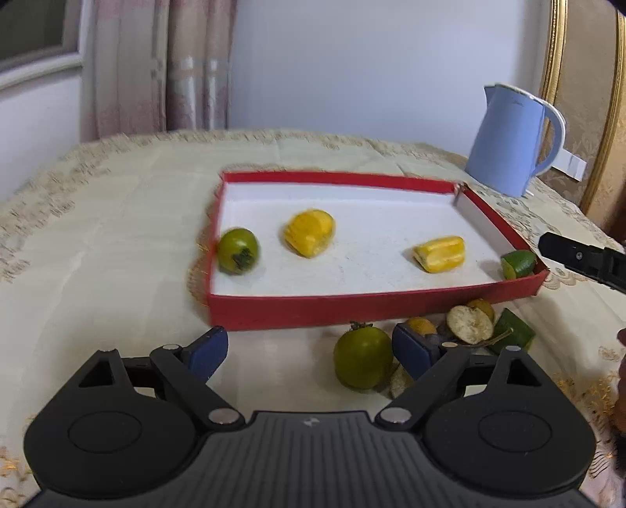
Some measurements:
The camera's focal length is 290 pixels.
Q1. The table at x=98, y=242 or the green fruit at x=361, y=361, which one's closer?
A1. green fruit

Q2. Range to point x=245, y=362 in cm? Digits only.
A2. 16.6

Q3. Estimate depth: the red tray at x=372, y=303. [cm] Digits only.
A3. 18.5

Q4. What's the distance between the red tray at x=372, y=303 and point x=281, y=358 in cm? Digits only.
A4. 6.7

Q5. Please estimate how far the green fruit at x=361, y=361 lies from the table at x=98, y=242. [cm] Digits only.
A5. 26.0

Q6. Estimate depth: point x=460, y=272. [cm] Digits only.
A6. 26.3

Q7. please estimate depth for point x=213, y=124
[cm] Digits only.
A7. 101.1

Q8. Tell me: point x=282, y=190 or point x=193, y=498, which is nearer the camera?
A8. point x=193, y=498

